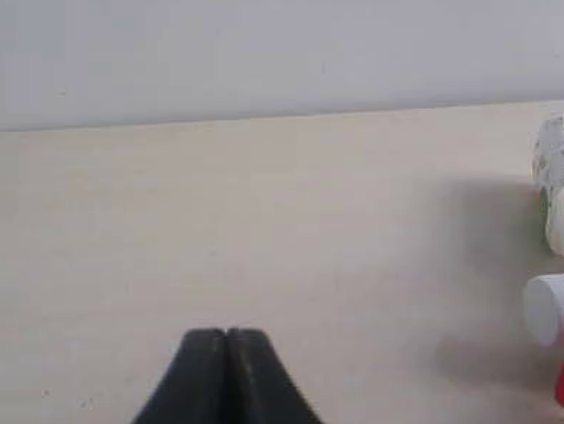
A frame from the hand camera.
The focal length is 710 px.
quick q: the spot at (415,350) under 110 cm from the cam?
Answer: yes
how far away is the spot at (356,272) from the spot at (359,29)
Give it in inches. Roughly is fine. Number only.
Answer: 12
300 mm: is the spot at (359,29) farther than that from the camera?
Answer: yes
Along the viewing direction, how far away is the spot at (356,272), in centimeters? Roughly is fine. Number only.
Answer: 49
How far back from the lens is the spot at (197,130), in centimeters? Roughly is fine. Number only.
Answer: 68
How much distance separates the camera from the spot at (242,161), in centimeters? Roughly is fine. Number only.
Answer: 62
